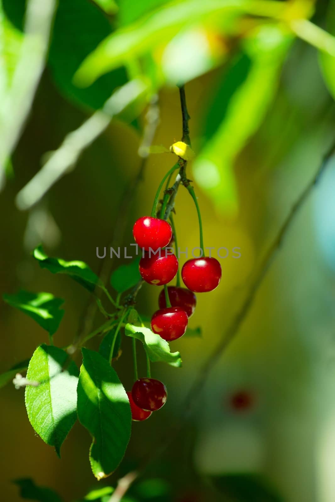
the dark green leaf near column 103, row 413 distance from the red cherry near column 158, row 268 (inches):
3.1
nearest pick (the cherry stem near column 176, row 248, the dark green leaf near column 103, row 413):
dark green leaf
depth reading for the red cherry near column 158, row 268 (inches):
13.0
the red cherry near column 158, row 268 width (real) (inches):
0.8
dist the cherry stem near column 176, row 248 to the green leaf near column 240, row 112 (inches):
3.7
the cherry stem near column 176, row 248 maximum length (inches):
1.6
